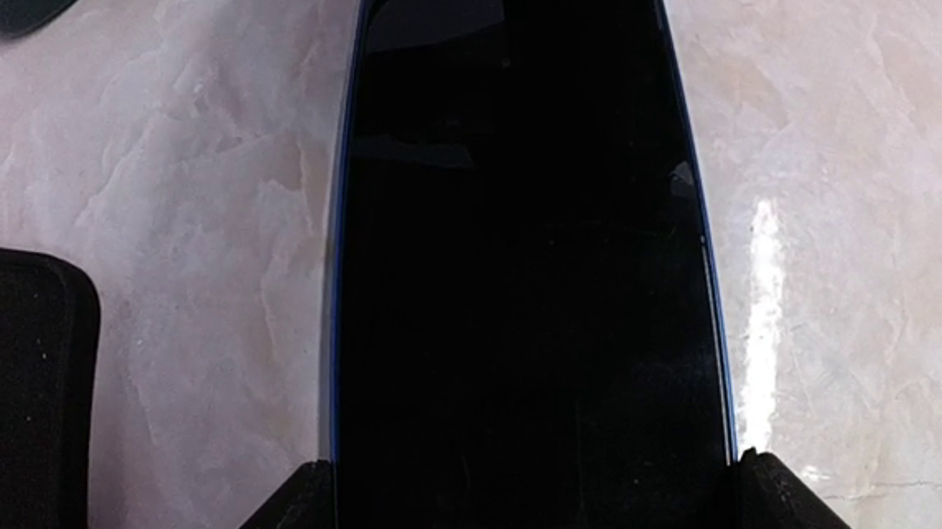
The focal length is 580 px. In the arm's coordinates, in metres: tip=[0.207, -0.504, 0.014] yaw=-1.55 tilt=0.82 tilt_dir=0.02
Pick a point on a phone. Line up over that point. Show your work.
Phone: at (532, 419)
Going straight down, the gripper lands at: (536, 493)
Error right in the picture: about -0.001 m
Error up in the picture: about 0.014 m
Picture right, in the arm's axes = (cos(yaw), sin(yaw)) = (cos(-1.55), sin(-1.55)) = (0.021, -1.000)
Picture up, in the arm's axes = (-sin(yaw), cos(yaw)) = (1.000, 0.021)
Move = error right * picture right + error up * picture up = -0.001 * (0.021, -1.000) + 0.014 * (1.000, 0.021) = (0.014, 0.001) m
Goal = tip + move = (0.207, -0.504) + (0.014, 0.001) = (0.221, -0.503) m
Length of the move = sqrt(0.014^2 + 0.001^2) = 0.014 m
Lined up to begin with (within 0.02 m)? 0.014 < 0.02, so yes
